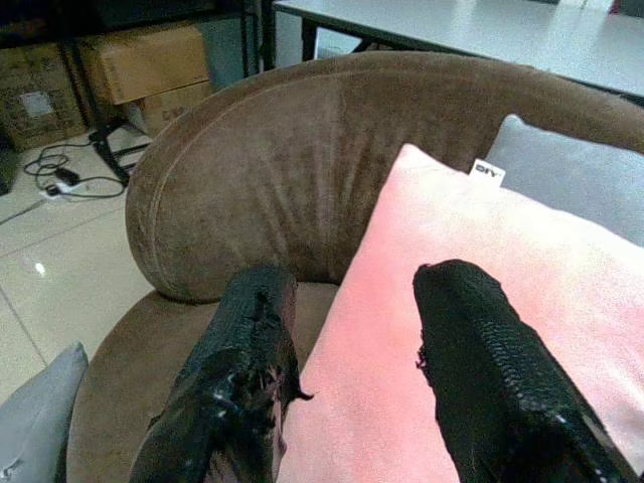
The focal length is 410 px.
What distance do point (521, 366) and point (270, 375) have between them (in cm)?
3.8

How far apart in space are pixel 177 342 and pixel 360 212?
1.011 feet

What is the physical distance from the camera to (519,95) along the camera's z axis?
49.8 centimetres

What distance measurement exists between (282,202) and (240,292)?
1.701ft

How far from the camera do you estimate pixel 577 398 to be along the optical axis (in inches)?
2.36

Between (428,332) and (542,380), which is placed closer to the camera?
(542,380)

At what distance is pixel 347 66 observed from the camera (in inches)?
23.46

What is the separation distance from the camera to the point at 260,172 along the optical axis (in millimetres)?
573

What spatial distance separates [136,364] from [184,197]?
0.225 metres

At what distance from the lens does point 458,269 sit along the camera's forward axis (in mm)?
89

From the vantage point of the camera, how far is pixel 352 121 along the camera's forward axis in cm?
57.2

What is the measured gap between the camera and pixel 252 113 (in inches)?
22.56

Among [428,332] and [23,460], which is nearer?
[428,332]

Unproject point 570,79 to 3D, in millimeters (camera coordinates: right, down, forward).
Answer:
(330, -213, 545)

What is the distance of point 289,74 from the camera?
0.607 metres

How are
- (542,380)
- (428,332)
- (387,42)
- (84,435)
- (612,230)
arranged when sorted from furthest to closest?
(387,42)
(84,435)
(612,230)
(428,332)
(542,380)

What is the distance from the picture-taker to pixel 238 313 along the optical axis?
7.2 cm

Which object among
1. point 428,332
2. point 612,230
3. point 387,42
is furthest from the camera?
point 387,42

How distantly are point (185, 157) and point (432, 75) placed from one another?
0.347 metres

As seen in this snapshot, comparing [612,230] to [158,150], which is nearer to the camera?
[612,230]

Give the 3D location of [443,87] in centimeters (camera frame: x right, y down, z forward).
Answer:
(16.0, -20.1, 54.0)

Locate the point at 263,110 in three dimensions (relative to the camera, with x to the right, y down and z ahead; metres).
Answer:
(-0.083, -0.182, 0.577)

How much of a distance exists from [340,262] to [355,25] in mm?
449
